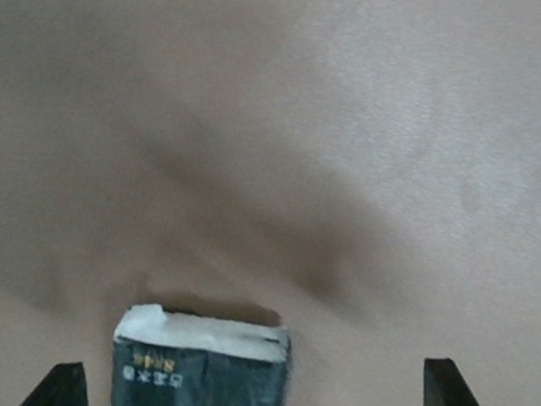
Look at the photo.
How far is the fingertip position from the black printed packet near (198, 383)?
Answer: about 0.7 inches
